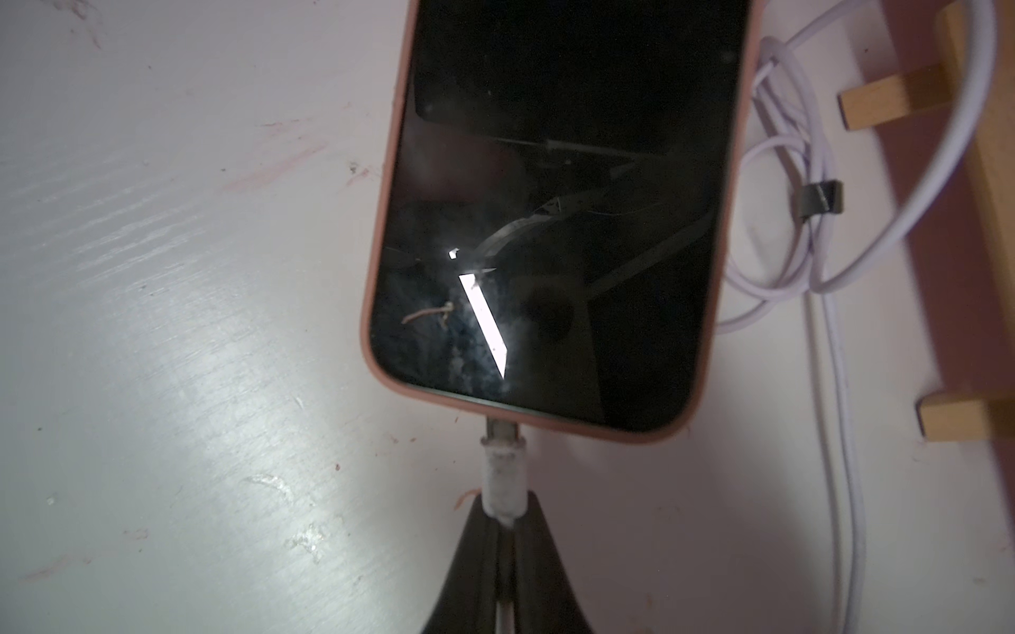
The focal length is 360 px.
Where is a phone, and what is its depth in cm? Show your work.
Location: (547, 256)
Endpoints: (383, 173), (724, 226)
Size in pixels = √((724 − 383)² + (226 − 173)²) = 345 px
Actual size ≈ 7.3 cm
Distance from the camera = focal length × actual size / size in pixels = 360 × 7.3 / 345 = 7.6 cm
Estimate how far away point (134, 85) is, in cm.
11.0
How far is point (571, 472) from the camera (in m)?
0.138
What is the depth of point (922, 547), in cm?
18.4
